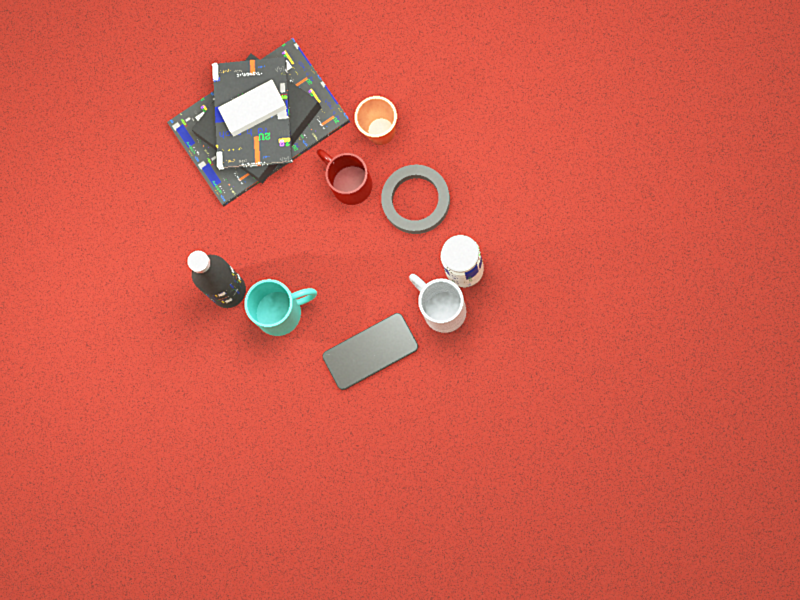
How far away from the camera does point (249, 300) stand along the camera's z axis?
266.2cm

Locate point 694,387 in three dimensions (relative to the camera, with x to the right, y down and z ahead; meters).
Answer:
(0.461, 0.137, 2.647)

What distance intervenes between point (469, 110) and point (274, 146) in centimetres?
32.5

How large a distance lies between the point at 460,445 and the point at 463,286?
25.3cm

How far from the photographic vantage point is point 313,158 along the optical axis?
2.77m

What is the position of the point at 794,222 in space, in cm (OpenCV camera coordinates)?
(62.4, -12.3, 267.9)

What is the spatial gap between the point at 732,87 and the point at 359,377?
76.1cm

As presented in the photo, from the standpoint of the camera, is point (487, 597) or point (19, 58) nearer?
point (487, 597)

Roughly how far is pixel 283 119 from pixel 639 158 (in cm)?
57.6

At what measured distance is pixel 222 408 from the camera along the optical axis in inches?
106.72

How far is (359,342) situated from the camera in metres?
2.70

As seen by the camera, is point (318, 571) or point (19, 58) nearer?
point (318, 571)

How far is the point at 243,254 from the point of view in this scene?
275.4cm

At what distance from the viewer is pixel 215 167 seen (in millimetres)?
2769

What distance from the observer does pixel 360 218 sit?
274.6 cm

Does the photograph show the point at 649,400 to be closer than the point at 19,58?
Yes

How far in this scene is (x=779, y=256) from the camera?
8.766 ft
